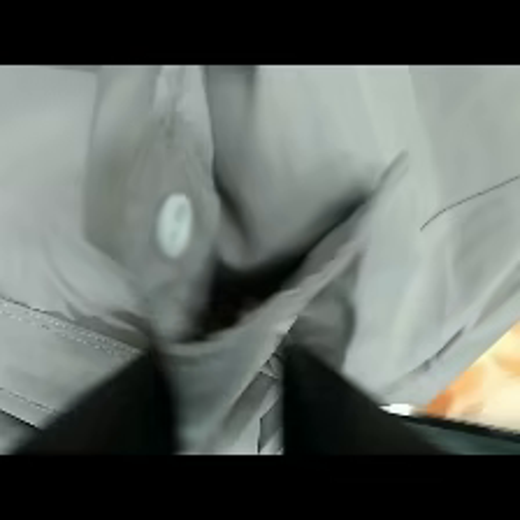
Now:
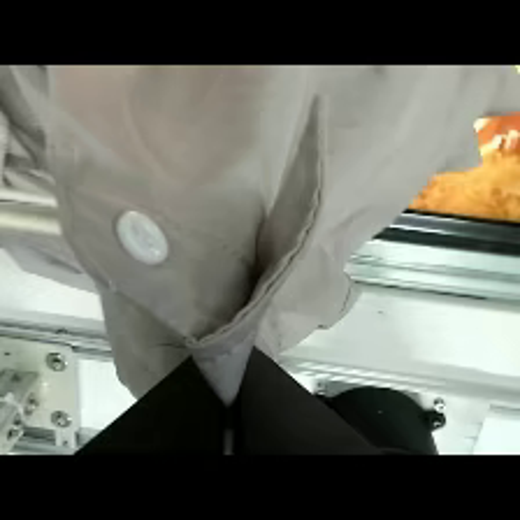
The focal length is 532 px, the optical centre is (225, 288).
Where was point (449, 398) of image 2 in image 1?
out of view
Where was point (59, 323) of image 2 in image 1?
out of view
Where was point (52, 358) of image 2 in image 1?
out of view
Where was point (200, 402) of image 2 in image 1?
on the gripper
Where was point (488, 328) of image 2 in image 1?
out of view
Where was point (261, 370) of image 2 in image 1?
on the gripper
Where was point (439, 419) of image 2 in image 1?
out of view
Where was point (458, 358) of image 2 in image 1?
out of view
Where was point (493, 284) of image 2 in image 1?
out of view
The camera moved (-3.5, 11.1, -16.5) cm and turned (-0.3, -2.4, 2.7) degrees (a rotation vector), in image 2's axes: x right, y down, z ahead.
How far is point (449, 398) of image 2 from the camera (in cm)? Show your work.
Match in image 1: out of view, so can't triangulate
Estimated depth ≈ 47.3 cm
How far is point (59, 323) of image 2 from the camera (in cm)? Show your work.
Match in image 1: out of view, so can't triangulate
Estimated depth ≈ 49.0 cm
